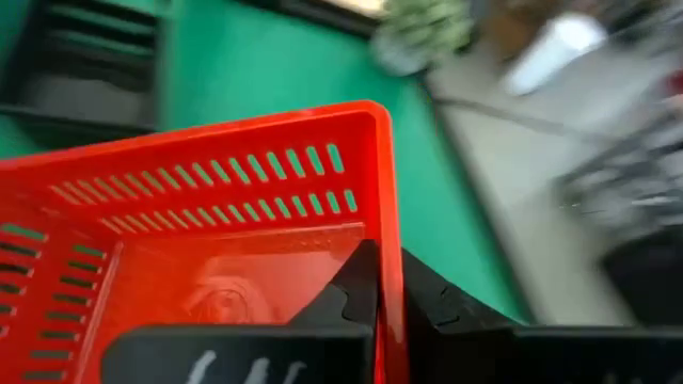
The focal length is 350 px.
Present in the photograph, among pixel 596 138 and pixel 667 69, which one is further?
pixel 667 69

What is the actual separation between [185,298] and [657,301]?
251.9 cm

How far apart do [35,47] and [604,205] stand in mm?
2831

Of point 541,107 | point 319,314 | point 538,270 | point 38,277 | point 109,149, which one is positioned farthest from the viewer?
point 541,107

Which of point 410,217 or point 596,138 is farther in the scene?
point 596,138

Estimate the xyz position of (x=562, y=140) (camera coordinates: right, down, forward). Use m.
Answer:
(1.720, -0.431, 2.703)

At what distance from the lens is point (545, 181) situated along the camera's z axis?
2269mm

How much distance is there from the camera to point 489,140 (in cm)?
225.3

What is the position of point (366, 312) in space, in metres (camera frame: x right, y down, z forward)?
(0.004, 0.021, 0.062)

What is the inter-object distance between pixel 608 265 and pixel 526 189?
64.7cm

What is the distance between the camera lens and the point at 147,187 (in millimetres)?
143

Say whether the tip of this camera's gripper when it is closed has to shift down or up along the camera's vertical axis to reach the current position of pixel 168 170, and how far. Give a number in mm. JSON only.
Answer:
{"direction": "up", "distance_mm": 28}

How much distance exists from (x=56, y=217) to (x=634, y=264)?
254.6cm

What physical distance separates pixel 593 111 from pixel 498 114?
52.40 inches

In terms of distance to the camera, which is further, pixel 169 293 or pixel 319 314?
pixel 169 293

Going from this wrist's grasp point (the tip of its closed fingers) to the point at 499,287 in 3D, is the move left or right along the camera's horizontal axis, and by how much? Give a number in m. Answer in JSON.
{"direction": "right", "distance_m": 0.181}

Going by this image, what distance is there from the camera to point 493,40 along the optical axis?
3215mm

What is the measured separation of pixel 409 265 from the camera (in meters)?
0.086

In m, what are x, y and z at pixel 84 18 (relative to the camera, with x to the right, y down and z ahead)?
(-0.244, -0.167, 0.324)

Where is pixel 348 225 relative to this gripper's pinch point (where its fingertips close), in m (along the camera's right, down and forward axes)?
(-0.008, -0.004, 0.058)

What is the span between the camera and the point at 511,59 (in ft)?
10.319

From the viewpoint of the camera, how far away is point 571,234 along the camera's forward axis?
2085mm

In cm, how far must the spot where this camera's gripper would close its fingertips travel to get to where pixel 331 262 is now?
5.6

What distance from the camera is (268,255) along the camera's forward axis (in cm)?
16.7

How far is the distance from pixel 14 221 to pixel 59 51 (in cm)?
27.9

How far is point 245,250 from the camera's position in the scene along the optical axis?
0.171 meters

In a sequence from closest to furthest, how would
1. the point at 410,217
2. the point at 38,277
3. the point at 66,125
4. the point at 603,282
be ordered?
the point at 38,277 → the point at 66,125 → the point at 410,217 → the point at 603,282
